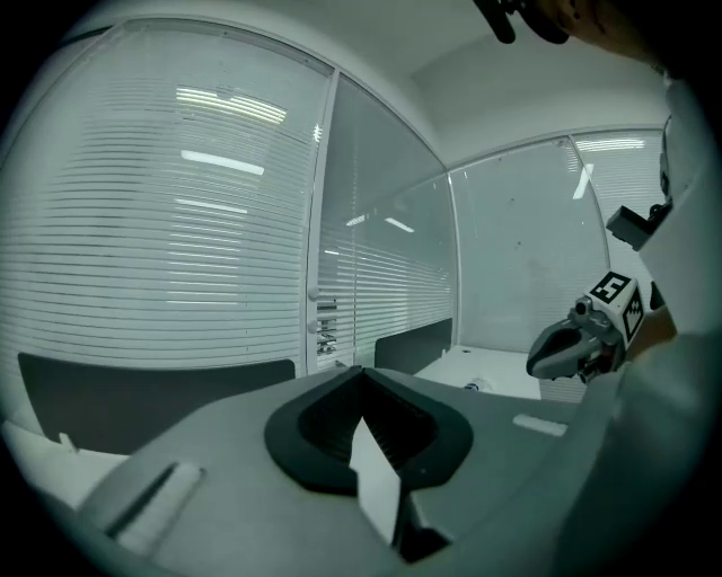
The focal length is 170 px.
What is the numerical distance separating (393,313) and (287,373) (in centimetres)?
48.4

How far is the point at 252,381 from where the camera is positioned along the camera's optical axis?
0.331 metres

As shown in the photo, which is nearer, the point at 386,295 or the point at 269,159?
the point at 269,159

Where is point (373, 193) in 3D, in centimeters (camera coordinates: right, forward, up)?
(5.7, 68.1, 40.0)

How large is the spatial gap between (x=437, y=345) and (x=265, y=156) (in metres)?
1.176

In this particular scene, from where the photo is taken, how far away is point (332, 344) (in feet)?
1.698

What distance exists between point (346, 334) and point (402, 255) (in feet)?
1.494

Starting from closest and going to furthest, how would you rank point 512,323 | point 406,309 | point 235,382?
point 235,382 < point 406,309 < point 512,323

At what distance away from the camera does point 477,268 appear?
1.172 m

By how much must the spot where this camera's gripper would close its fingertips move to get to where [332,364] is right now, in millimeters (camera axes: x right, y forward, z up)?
(-99, 401, -198)

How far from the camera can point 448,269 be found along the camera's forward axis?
3.834 ft

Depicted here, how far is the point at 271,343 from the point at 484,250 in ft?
4.766

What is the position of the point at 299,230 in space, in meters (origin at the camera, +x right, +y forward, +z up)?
(-0.174, 0.457, 0.158)

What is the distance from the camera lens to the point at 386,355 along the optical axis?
2.094ft

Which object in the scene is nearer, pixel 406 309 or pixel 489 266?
pixel 406 309

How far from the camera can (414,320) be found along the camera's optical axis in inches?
33.08

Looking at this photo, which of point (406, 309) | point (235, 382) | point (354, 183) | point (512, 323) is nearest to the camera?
point (235, 382)

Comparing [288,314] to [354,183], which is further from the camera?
[354,183]

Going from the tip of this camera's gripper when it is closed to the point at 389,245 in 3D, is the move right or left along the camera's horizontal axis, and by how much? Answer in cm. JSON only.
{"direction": "right", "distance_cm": 11.9}

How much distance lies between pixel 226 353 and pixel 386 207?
78.2 centimetres

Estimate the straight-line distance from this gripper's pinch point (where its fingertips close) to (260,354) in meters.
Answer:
0.385

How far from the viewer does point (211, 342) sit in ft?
0.983

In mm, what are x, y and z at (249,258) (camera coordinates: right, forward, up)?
(-269, 370, 66)

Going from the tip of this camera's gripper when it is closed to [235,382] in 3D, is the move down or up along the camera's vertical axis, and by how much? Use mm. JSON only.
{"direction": "down", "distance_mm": 167}

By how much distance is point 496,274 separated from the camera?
3.490 ft

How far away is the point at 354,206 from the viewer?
0.610 metres

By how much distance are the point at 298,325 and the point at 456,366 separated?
2.913ft
